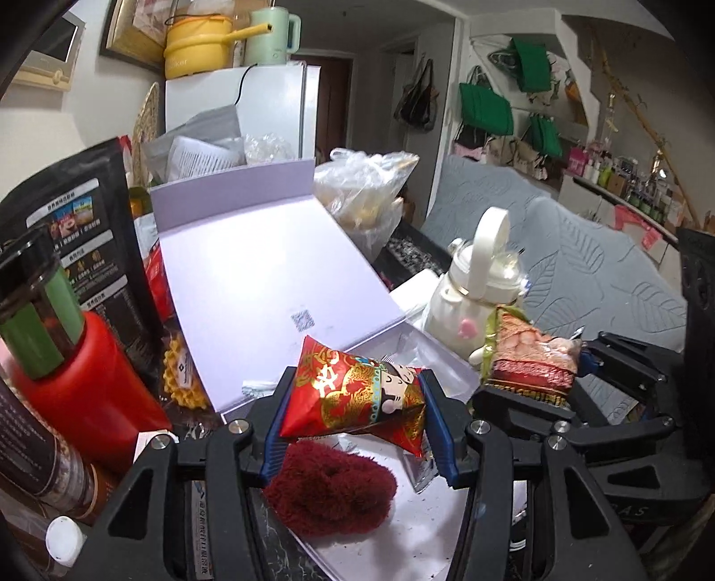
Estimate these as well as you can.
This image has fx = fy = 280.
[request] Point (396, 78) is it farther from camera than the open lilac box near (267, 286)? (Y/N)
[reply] Y.
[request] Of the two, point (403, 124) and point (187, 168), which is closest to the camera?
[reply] Point (187, 168).
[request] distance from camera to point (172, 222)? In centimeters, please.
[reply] ~26 cm.
